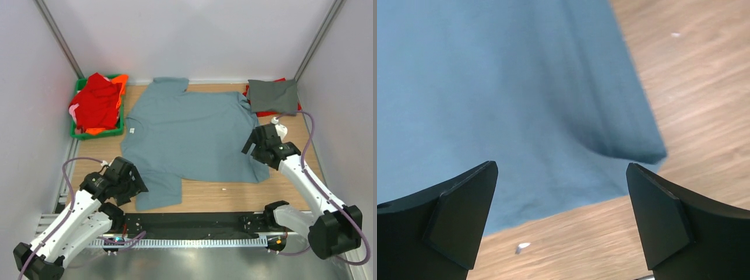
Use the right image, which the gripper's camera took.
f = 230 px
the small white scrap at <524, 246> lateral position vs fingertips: Left 4.9 centimeters.
